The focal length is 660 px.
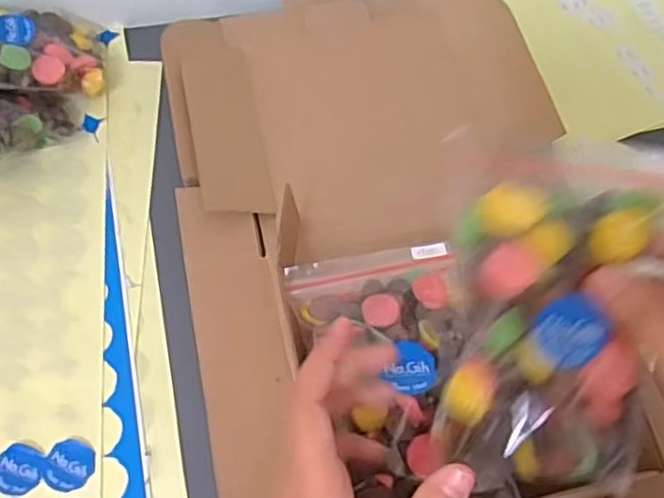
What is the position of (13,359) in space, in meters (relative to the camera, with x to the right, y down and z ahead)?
(-0.195, 0.068, 0.412)

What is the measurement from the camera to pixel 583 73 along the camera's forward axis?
510 millimetres

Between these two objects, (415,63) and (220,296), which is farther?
(415,63)

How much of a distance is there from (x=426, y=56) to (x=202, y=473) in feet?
1.084

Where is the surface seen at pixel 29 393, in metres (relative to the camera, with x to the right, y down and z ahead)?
(-0.181, 0.087, 0.401)

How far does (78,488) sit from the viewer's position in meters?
0.378

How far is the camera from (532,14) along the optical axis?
54.0 cm

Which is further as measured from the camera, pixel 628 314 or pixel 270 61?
pixel 270 61

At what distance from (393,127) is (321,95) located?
60 millimetres

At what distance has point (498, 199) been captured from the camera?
26.4cm

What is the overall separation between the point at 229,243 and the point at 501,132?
0.201m

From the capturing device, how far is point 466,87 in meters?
0.475

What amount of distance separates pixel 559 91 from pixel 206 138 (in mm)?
268

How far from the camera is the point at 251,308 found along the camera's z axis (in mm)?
404

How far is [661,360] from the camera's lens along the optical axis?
0.794 feet

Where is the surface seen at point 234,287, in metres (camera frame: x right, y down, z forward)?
(-0.060, 0.024, 0.408)

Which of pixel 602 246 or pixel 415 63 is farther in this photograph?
pixel 415 63

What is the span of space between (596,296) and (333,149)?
0.254 meters

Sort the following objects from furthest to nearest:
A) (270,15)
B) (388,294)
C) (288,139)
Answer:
1. (270,15)
2. (288,139)
3. (388,294)

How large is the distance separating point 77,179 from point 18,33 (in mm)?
108

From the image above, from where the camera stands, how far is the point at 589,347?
25.5 cm

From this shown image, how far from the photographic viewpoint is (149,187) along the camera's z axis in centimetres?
47.1

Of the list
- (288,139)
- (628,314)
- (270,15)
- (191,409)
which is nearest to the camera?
(628,314)
